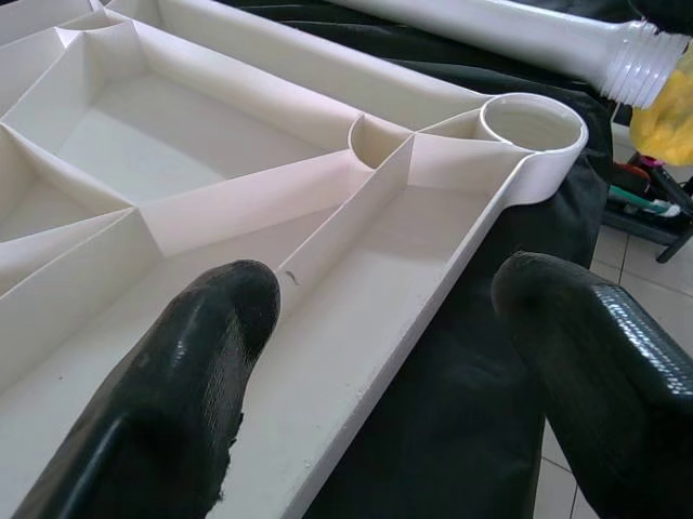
From the viewpoint of this photo, the spot at pixel column 181, row 308 is 7.2cm away.
The vector from the spot at pixel column 170, row 223 to the spot at pixel column 418, row 41 has a length of 27.3cm.
The spot at pixel column 425, row 87 and the spot at pixel column 170, row 223 differ in depth, and the closer of them is the spot at pixel column 170, row 223.
Going straight from the spot at pixel column 181, row 308 to the spot at pixel column 371, row 269 covers 15.0cm.
